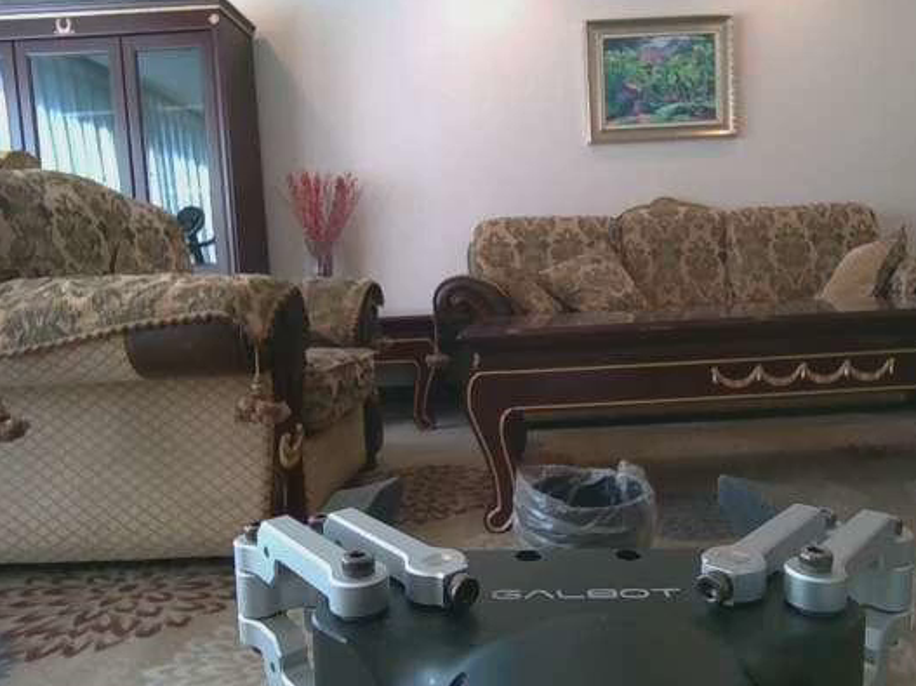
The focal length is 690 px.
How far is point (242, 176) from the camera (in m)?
3.447
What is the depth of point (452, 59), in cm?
365.3
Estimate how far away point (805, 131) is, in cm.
365.9
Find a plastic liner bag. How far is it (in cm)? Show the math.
Position in the image: (572, 523)
Opposite edges: (515, 505), (656, 505)
Apparent span = 656 - 515 = 141 px
Physical span ≈ 22.9 cm
Depth = focal length * physical span / apparent span = 690 * 22.9 / 141 = 112.1 cm
